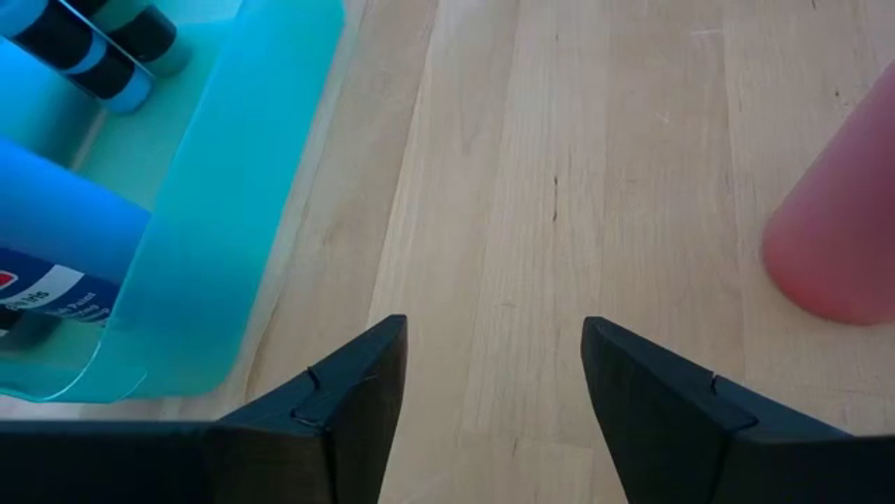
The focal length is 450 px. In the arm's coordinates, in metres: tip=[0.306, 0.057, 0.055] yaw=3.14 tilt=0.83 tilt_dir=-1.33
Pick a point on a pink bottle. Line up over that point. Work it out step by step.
Pink bottle: at (828, 251)
Going straight down, the gripper lands at: (526, 382)
Offset right in the image: about 0.090 m
Offset up in the image: about 0.025 m
Image right, in the arm's axes = (cos(yaw), sin(yaw)) = (cos(3.14), sin(3.14)) = (-1.000, 0.002)
Image up, in the arm's axes = (-sin(yaw), cos(yaw)) = (-0.002, -1.000)
Move = offset right * image right + offset up * image up = 0.090 * (-1.000, 0.002) + 0.025 * (-0.002, -1.000) = (-0.090, -0.025) m
Goal = tip + move = (0.306, 0.057) + (-0.090, -0.025) = (0.216, 0.032) m
Distance to move = sqrt((-0.090)^2 + (-0.025)^2) = 0.093 m
Lined up already (within 0.02 m)? 0.093 >= 0.02, so no
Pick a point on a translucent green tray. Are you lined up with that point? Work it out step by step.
Translucent green tray: at (197, 156)
Going straight down, the gripper lands at: (526, 382)
Offset right in the image: about -0.109 m
Offset up in the image: about 0.078 m
Image right, in the arm's axes = (cos(yaw), sin(yaw)) = (cos(3.14), sin(3.14)) = (-1.000, 0.002)
Image up, in the arm's axes = (-sin(yaw), cos(yaw)) = (-0.002, -1.000)
Move = offset right * image right + offset up * image up = -0.109 * (-1.000, 0.002) + 0.078 * (-0.002, -1.000) = (0.109, -0.078) m
Goal = tip + move = (0.306, 0.057) + (0.109, -0.078) = (0.415, -0.021) m
Distance to move = sqrt(0.109^2 + (-0.078)^2) = 0.134 m
Lined up (within 0.02 m)? 0.134 >= 0.02, so no
